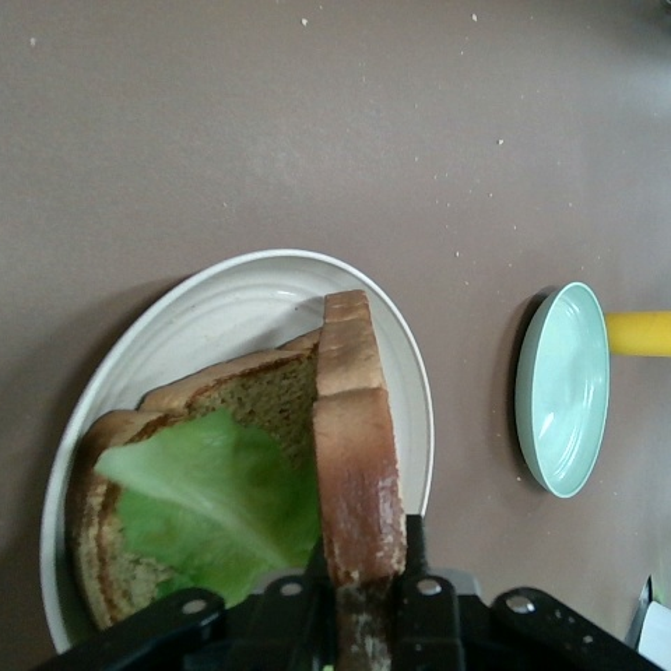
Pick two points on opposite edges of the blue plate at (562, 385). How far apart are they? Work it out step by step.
Physical size ≈ 19.3 cm
Edge pixels: (561, 290), (561, 496)
Apparent size = 496 − 290 = 206 px
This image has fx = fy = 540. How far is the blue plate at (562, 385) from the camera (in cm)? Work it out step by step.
Depth = focal length × physical size / apparent size = 540 × 19.3 / 206 = 50.6 cm
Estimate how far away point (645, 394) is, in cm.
85.6
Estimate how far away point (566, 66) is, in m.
0.545
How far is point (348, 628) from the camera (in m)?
0.118
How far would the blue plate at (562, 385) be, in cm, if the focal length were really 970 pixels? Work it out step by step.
Depth = focal length × physical size / apparent size = 970 × 19.3 / 206 = 90.9 cm
